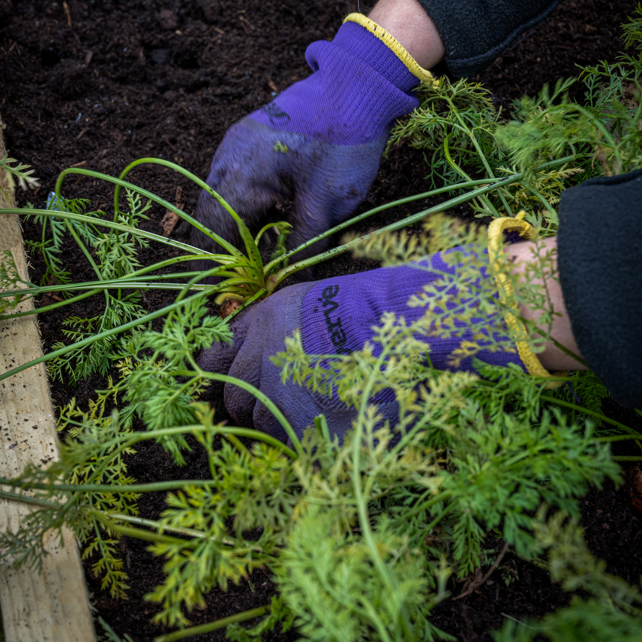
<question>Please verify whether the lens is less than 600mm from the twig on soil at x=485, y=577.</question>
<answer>Yes.</answer>
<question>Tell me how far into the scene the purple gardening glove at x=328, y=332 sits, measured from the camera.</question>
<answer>372mm.</answer>
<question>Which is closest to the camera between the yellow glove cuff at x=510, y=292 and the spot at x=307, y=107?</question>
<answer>The yellow glove cuff at x=510, y=292.</answer>
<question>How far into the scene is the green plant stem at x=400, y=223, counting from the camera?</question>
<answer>385mm.</answer>
